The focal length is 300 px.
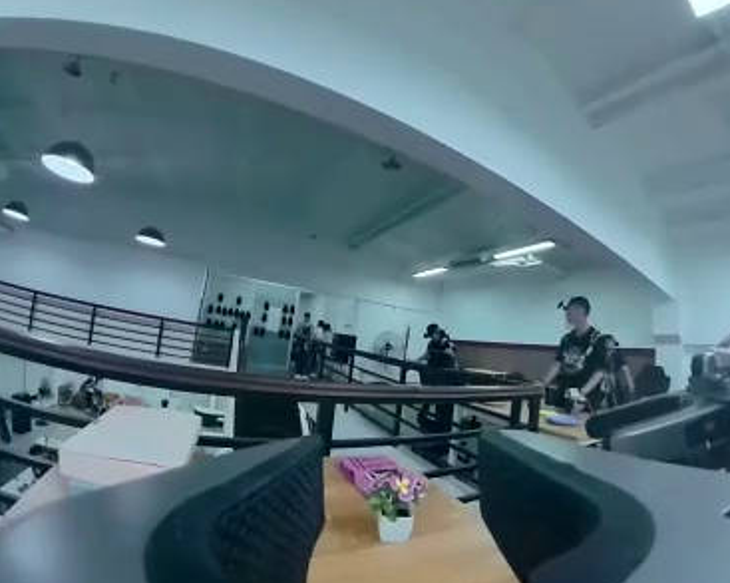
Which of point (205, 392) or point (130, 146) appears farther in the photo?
point (130, 146)

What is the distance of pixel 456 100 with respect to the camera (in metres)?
1.42

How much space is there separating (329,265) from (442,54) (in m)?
4.82

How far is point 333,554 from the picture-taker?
18.27 inches

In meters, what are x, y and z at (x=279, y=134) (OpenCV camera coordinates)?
(-1.059, -1.889, 3.371)

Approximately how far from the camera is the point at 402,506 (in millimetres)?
520

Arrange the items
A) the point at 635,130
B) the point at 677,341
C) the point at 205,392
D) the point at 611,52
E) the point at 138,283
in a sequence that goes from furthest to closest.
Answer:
1. the point at 138,283
2. the point at 677,341
3. the point at 635,130
4. the point at 611,52
5. the point at 205,392

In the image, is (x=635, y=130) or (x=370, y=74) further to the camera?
(x=635, y=130)

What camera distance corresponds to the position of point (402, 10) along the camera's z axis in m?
1.34

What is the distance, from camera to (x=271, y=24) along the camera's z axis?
3.342 ft

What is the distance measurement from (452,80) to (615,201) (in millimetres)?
2084

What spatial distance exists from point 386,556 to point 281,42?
1685 mm

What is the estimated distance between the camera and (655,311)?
3.21 meters

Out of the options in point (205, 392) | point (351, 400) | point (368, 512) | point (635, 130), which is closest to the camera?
point (368, 512)

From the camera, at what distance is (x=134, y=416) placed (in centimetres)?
64.1

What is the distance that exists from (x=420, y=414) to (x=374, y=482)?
224.9cm

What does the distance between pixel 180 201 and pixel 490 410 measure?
596.3 centimetres

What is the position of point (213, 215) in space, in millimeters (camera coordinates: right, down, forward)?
(-2856, -1407, 5350)

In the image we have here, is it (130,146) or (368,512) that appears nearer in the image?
(368,512)

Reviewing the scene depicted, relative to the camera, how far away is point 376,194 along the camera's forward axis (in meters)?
4.51

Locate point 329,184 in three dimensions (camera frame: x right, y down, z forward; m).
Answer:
(-0.556, -1.619, 4.410)

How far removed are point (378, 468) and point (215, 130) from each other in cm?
402.1

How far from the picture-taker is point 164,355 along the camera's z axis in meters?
5.37
